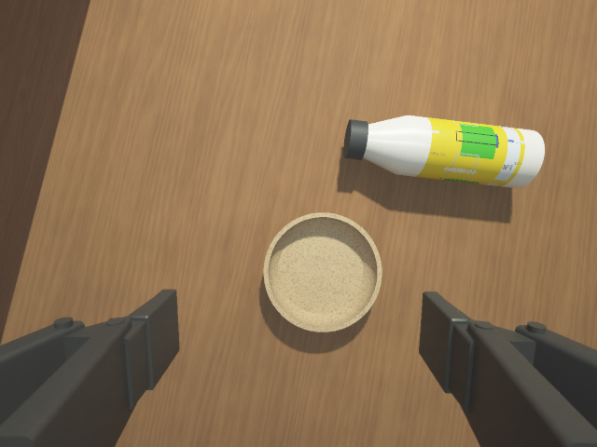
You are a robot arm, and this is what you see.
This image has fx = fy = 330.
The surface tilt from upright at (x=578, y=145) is 90 degrees.
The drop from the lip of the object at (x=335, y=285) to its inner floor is 1.6 cm.
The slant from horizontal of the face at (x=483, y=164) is 36 degrees.
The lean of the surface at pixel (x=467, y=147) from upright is 81 degrees.
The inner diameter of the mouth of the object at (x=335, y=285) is 8.4 cm.
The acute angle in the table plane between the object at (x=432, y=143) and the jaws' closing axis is 5 degrees.
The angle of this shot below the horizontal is 85 degrees.
